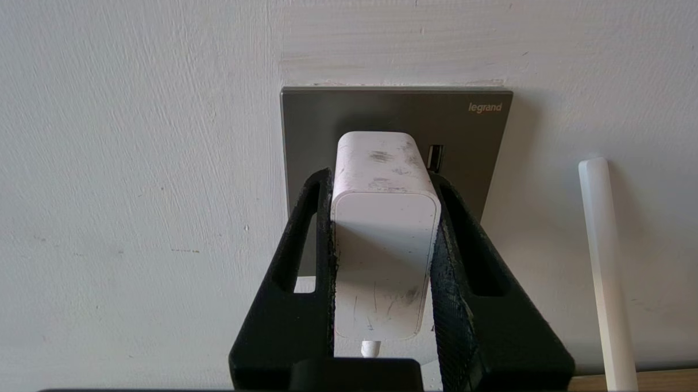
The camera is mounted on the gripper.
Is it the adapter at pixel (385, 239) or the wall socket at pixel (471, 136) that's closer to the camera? adapter
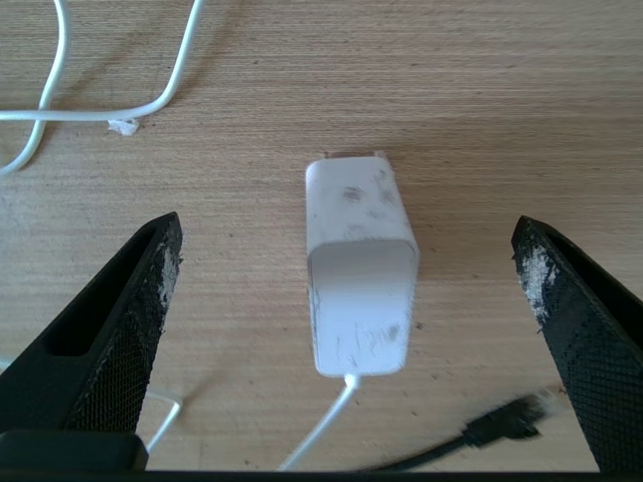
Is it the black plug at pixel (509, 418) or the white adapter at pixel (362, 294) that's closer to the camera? white adapter
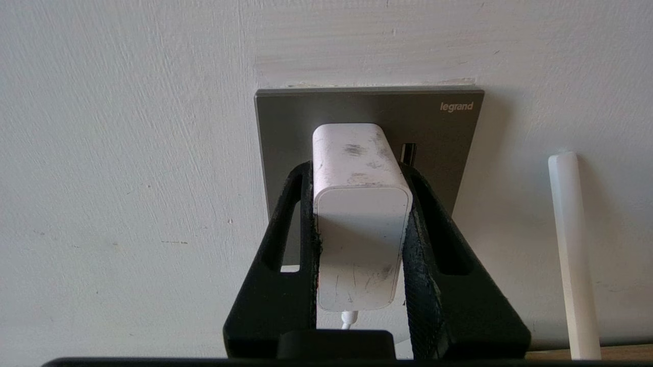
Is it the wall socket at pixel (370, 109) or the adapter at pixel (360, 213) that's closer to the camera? adapter
